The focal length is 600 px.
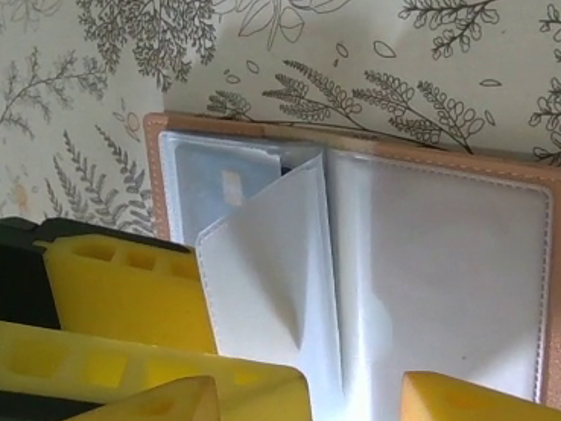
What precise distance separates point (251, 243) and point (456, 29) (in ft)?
0.225

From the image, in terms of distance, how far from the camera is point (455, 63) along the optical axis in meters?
0.136

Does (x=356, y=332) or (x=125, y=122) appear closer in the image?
(x=356, y=332)

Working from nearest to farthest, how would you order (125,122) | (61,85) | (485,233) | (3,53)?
(485,233) → (125,122) → (61,85) → (3,53)

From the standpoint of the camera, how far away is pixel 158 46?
20.9cm

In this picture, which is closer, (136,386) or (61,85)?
(136,386)

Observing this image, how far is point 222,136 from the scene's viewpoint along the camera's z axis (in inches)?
7.50

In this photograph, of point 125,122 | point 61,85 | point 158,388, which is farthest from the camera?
point 61,85

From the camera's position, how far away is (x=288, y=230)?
150mm

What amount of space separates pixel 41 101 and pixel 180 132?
11.3 cm

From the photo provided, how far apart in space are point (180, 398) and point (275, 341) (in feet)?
0.230

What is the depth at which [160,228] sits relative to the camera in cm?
23.0

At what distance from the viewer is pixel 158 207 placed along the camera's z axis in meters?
0.225

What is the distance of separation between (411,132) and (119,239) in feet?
0.268

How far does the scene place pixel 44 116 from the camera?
0.922 feet

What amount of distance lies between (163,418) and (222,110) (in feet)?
0.436

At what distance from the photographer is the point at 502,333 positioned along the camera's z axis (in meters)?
0.137

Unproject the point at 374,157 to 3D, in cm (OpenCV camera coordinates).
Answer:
(2.4, -1.4, 15.3)

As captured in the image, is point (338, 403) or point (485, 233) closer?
point (485, 233)

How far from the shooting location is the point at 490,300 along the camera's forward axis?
13.7cm

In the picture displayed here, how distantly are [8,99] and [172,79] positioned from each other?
0.137 metres

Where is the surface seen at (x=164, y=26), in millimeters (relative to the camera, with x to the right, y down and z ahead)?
(-40, -64, 204)

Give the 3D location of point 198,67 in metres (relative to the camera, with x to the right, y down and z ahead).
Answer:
(-0.028, -0.048, 0.198)
